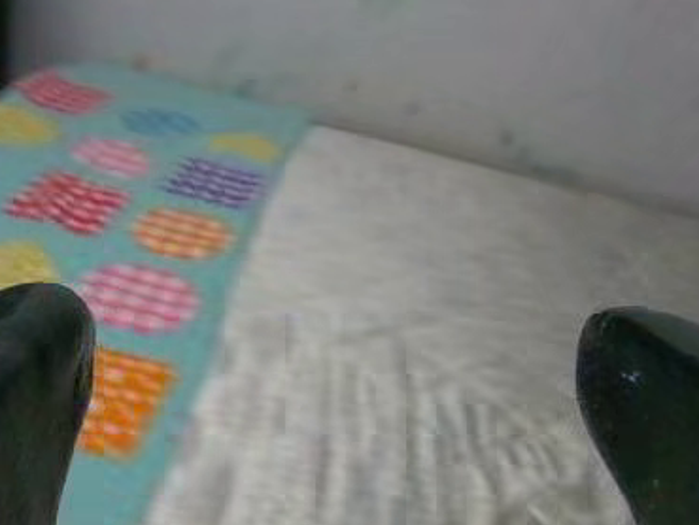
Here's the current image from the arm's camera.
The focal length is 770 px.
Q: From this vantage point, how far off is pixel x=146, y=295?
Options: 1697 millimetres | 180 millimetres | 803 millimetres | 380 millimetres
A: 803 millimetres
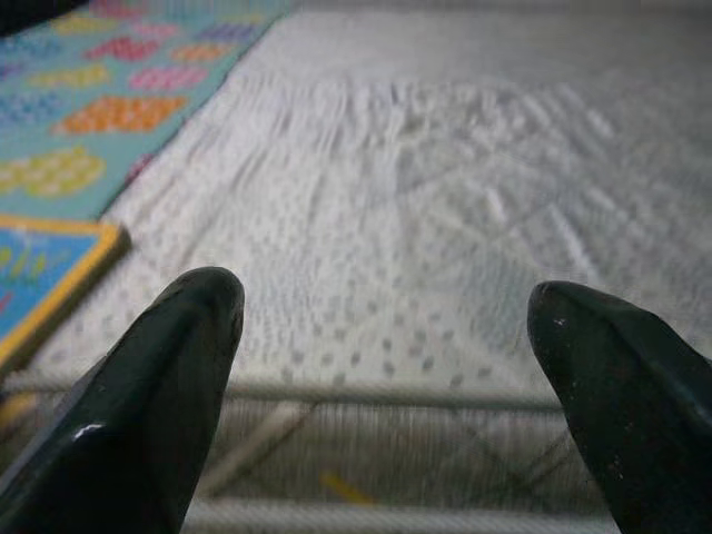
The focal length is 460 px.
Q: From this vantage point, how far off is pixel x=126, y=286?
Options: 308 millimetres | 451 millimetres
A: 308 millimetres
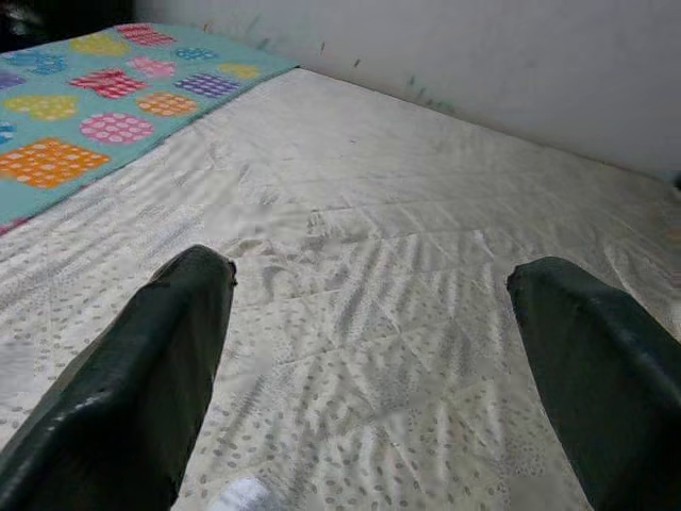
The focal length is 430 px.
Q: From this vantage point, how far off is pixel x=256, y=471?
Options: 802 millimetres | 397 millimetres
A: 397 millimetres
